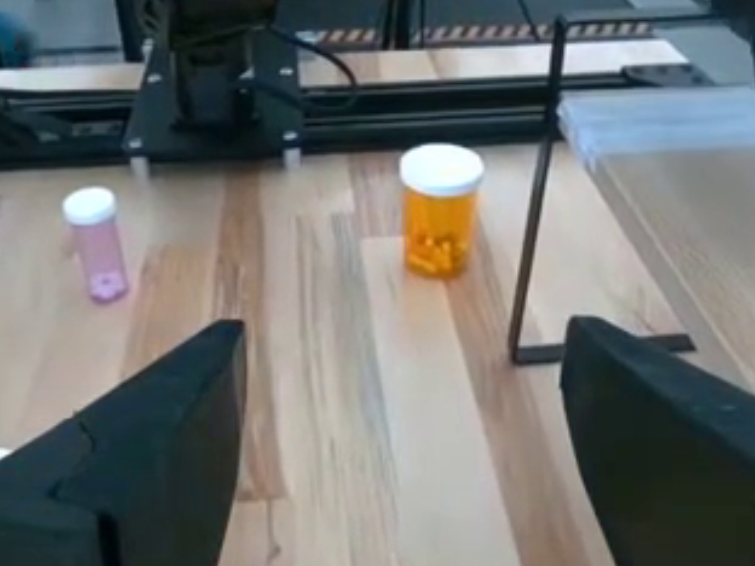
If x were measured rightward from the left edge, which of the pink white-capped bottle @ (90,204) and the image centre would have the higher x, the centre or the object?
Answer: the centre
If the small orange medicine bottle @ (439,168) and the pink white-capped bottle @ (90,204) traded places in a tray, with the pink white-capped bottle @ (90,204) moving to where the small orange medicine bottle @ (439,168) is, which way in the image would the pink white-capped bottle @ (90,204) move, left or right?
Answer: right
